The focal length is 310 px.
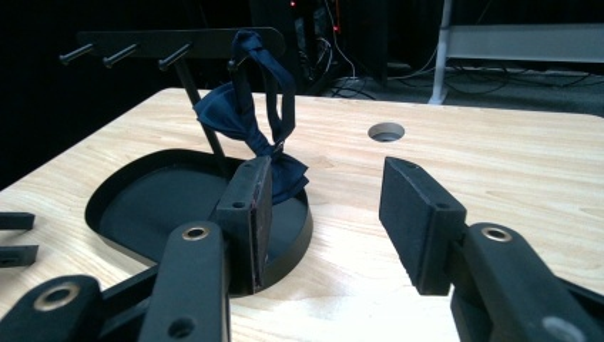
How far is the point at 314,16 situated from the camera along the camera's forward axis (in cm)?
177.2

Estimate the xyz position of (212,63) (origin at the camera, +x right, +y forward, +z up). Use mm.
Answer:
(-441, 1540, 535)

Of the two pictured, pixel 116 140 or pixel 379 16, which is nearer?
pixel 116 140

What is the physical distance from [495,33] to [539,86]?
1.586 ft

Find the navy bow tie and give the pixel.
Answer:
(251, 121)

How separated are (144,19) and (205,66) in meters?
0.334

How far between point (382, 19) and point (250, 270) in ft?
5.132

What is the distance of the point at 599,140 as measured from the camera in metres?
0.347

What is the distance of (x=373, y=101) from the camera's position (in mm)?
504

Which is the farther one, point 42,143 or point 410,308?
point 42,143

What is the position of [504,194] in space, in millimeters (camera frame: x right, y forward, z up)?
(206, 311, -24)

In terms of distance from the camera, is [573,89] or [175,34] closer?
[175,34]

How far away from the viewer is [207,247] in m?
0.065

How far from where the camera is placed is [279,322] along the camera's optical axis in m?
0.253

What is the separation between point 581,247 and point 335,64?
5.963ft

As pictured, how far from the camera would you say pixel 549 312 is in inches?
1.88

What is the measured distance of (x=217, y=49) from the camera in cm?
26.9

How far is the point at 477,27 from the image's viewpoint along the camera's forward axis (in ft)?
4.453
